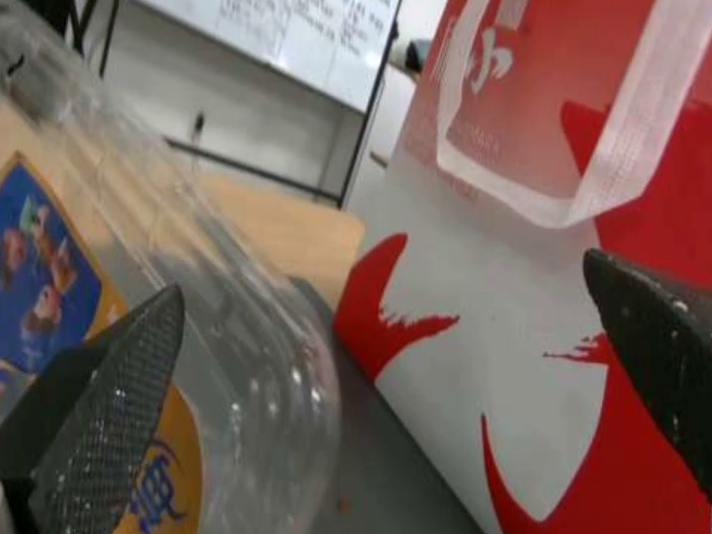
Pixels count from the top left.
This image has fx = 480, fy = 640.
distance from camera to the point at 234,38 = 95.7 in
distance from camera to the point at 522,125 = 11.1 in
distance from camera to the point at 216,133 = 108.9 in
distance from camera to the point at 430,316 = 13.2 in
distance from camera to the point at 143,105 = 99.1 in
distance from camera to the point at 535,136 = 10.8 in
